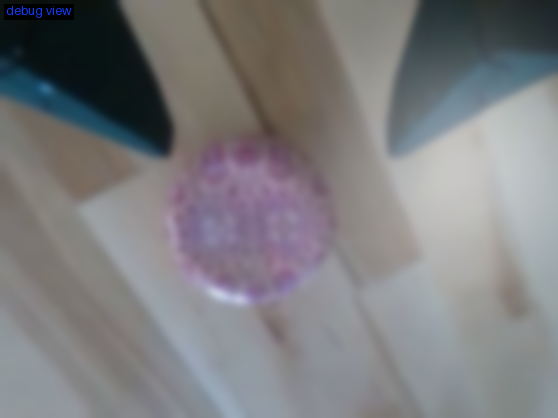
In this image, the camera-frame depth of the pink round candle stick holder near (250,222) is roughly 0.137 m.
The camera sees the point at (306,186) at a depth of 0.134 m.
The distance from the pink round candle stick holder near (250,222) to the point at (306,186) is 0.024 m.
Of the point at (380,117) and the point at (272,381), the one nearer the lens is the point at (380,117).
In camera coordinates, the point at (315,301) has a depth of 0.193 m.
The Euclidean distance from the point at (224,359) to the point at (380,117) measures 0.144 m.
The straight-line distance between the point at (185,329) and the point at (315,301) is 0.066 m.
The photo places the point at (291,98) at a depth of 0.170 m.
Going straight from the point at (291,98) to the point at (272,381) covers 0.146 m.
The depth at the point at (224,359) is 0.196 m.
